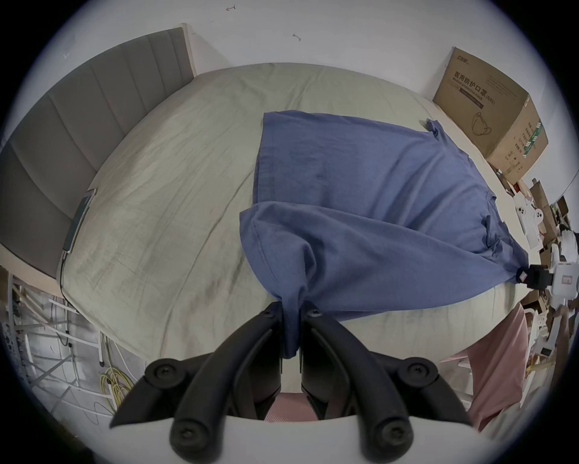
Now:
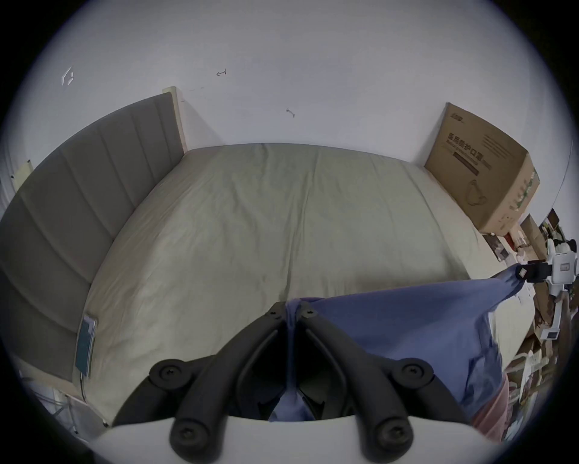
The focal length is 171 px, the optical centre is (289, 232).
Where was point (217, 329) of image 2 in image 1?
[216, 147]
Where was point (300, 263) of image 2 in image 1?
[302, 110]
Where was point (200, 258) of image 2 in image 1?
[209, 114]
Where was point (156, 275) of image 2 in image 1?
[164, 134]
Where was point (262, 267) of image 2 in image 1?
[266, 111]
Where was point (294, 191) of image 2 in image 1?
[299, 81]
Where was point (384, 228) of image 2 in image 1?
[384, 109]
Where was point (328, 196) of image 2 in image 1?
[331, 86]
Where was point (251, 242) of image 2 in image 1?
[257, 101]
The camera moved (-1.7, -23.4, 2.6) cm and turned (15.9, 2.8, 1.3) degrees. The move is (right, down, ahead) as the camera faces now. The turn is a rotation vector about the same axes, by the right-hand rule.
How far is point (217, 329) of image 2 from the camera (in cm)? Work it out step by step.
In image 1: (216, 147)
Lens distortion: too large to triangulate
Estimated depth ~ 24.7 cm
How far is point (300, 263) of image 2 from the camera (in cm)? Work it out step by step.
In image 1: (302, 110)
Lens distortion: too large to triangulate
Estimated depth ~ 34.6 cm
